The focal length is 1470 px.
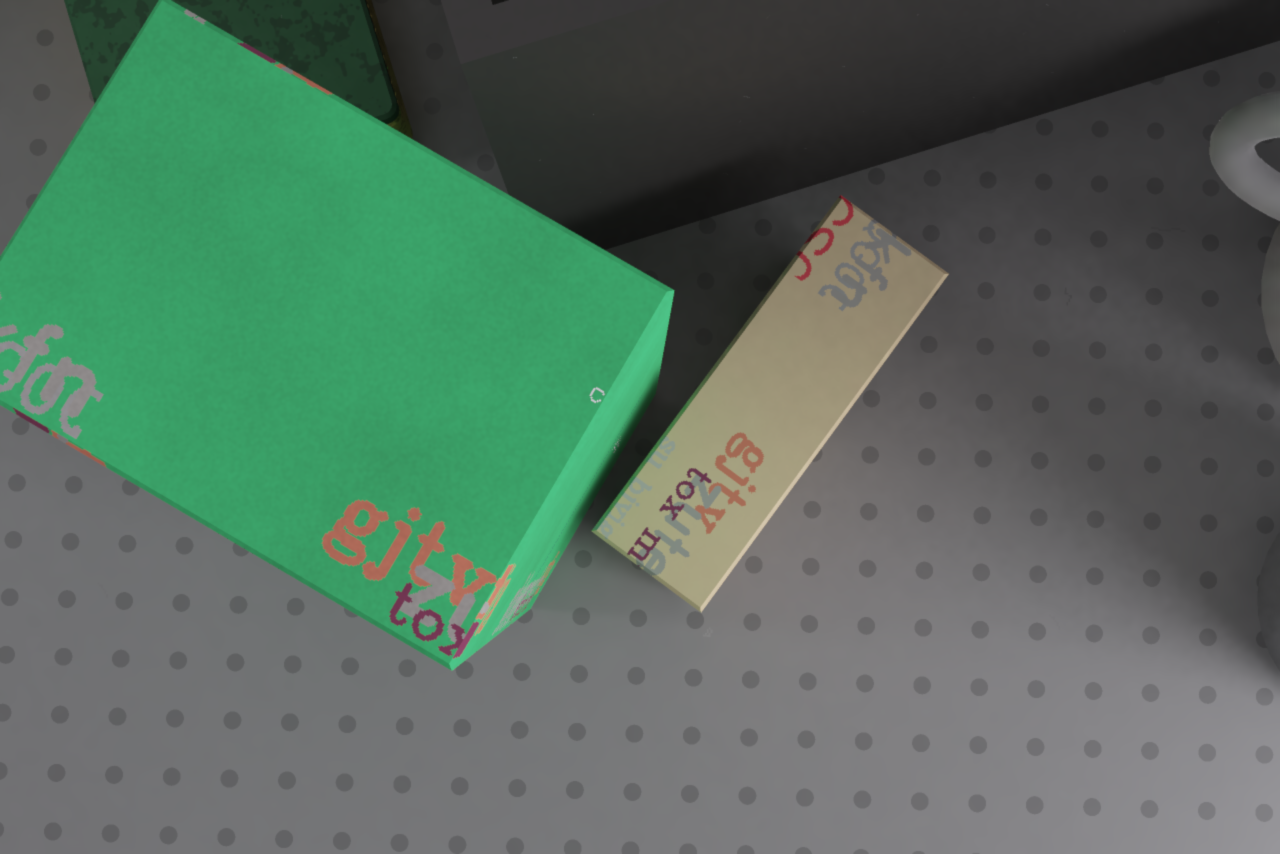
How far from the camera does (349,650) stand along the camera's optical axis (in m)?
0.375

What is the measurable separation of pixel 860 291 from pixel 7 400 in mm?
172

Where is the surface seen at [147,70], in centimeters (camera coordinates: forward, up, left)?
(21.6, 5.3, 7.3)

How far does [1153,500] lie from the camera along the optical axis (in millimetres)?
379

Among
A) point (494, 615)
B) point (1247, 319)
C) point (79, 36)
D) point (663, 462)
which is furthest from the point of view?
point (1247, 319)

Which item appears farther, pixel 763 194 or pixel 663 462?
pixel 763 194

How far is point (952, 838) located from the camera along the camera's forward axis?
372 millimetres

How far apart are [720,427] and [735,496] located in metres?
0.015

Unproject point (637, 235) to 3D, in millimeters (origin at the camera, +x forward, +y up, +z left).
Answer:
(376, 49, 1)

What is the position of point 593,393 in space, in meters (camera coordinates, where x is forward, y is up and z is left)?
(0.213, 0.005, 0.007)

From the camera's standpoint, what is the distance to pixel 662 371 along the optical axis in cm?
38.0

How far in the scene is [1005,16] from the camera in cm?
27.8

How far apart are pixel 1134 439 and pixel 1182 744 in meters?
0.079

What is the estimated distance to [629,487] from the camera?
1.011ft

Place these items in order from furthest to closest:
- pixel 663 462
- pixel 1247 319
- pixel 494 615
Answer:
pixel 1247 319 > pixel 663 462 > pixel 494 615

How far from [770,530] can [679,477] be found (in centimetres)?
7.5

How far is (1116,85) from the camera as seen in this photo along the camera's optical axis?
378 mm

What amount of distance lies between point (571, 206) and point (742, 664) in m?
0.128

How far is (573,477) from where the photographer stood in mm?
234

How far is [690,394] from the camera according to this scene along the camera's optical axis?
380 mm

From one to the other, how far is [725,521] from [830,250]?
0.203ft

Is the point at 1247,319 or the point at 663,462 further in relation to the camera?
the point at 1247,319
